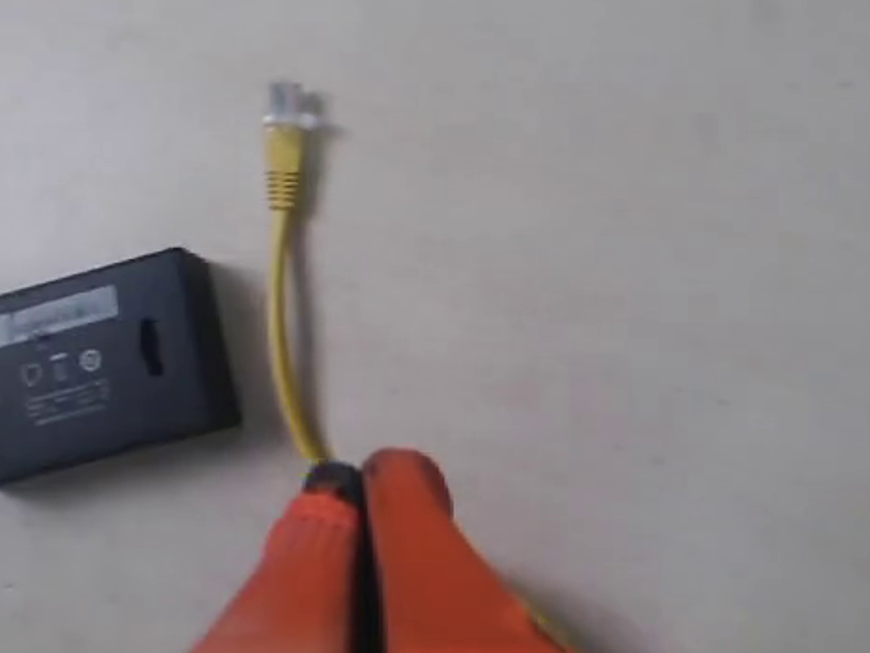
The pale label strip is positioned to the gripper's left.
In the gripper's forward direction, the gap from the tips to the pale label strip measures 15 cm.
